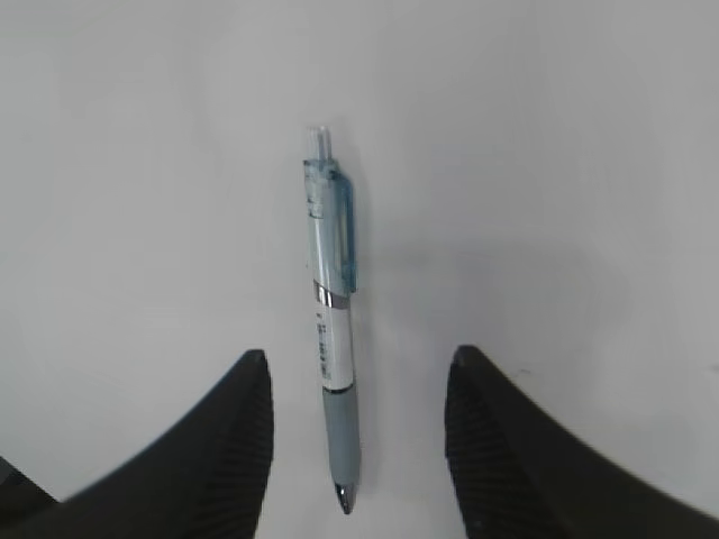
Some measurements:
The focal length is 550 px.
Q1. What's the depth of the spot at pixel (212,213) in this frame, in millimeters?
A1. Maybe 204mm.

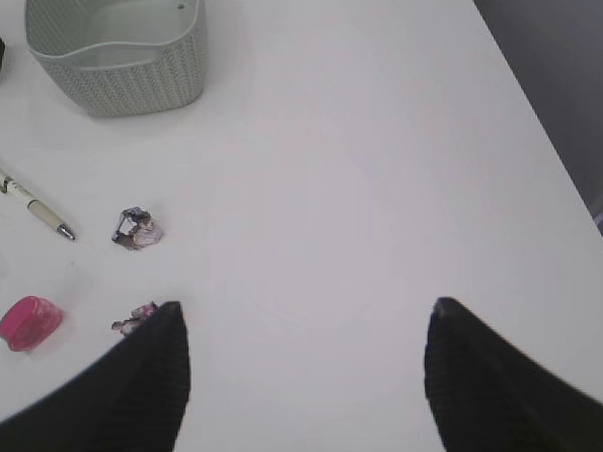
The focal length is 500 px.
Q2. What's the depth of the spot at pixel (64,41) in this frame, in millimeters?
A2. Maybe 507mm.

